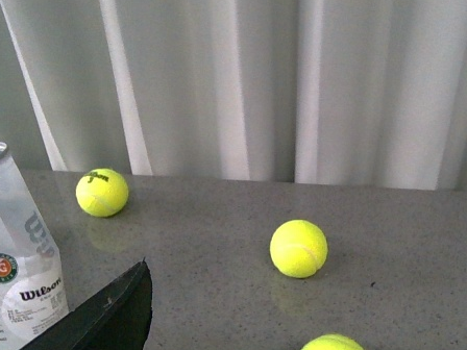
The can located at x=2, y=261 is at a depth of twenty-nine centimetres.
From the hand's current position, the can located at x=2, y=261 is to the left.
